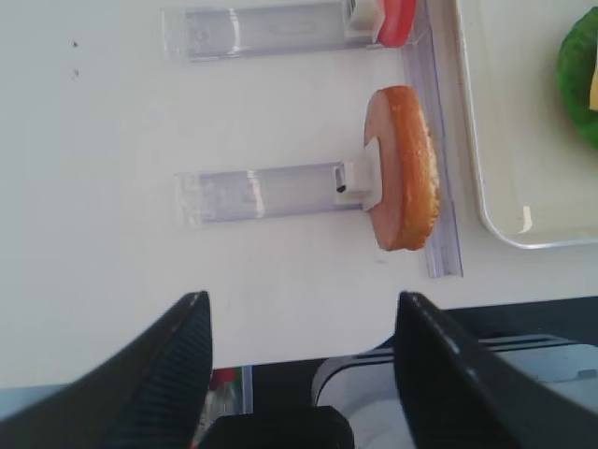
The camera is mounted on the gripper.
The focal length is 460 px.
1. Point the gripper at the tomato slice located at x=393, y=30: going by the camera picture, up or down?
up
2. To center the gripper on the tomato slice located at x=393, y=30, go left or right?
right
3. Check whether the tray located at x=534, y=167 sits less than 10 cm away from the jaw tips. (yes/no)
No.
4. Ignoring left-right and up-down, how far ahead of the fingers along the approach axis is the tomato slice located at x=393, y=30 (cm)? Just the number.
19.6
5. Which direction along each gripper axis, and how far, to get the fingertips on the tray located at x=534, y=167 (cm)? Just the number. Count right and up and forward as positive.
(16.6, -2.4, 20.6)
